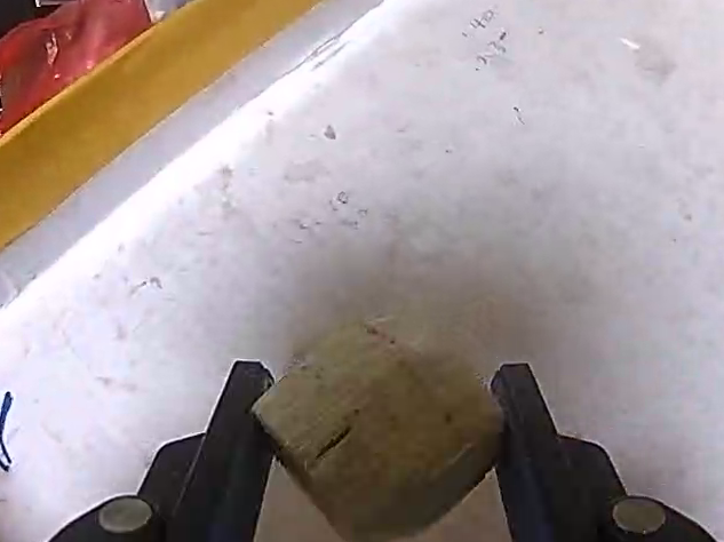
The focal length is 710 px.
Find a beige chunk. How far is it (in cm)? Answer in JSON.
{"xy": [379, 439], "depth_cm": 9.2}
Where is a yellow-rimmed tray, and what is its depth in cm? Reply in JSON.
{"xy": [207, 22], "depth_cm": 16.4}
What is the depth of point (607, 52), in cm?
21.7
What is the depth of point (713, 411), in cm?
14.7
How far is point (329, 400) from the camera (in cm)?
9.5
